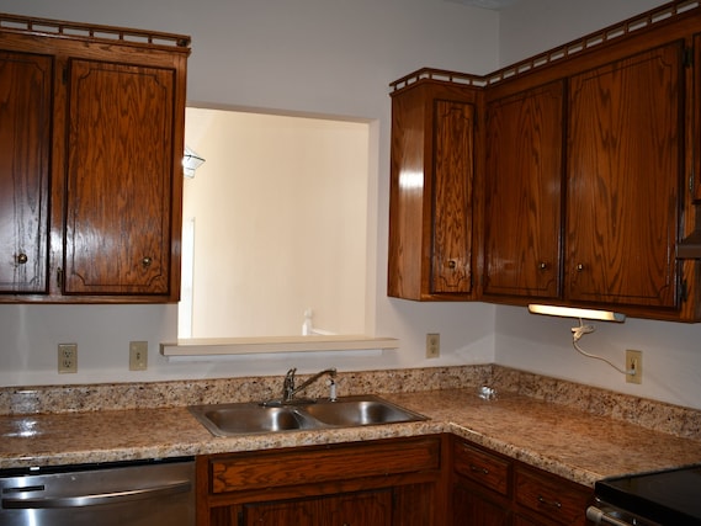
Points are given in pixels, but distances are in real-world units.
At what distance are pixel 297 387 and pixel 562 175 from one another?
55.6 inches

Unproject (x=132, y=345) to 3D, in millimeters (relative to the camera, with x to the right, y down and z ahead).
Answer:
(-885, 335, 2698)

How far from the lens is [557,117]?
2552 mm

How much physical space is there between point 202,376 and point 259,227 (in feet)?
8.96

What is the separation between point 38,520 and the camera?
2.01m

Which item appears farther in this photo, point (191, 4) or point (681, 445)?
point (191, 4)

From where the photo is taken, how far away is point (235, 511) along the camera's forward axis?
2.27 metres

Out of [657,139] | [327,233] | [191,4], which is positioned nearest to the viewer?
[657,139]

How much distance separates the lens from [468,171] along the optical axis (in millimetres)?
2958

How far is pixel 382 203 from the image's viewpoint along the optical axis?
10.5ft

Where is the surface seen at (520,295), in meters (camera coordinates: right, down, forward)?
(0.70, 0.13, 2.74)

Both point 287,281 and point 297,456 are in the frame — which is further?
point 287,281

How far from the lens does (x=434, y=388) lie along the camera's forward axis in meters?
3.25

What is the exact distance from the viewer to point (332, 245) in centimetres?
445

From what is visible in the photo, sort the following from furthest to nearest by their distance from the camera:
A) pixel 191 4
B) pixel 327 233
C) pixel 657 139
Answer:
pixel 327 233 → pixel 191 4 → pixel 657 139

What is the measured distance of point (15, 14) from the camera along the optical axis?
2.55 m

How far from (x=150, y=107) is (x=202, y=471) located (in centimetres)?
128

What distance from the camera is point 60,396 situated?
2.56 metres

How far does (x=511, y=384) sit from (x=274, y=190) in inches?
106

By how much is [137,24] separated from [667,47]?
6.51 feet

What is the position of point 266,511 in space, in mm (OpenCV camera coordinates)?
(-290, 862, 2306)

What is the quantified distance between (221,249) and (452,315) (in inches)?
139

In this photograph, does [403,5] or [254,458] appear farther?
[403,5]
